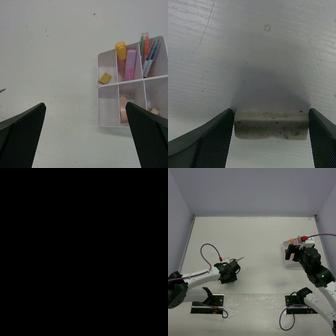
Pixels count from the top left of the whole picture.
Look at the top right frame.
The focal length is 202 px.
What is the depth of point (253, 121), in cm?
14.0
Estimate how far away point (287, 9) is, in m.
0.114
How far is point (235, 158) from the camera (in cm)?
17.7
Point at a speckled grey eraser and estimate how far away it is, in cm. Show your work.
Location: (272, 124)
Edges: (234, 124), (308, 125)
Apparent size = √((308 − 234)² + (125 − 124)²) = 74 px
Real size ≈ 5.2 cm
Distance = focal length × real size / apparent size = 202 × 5.2 / 74 = 14.2 cm
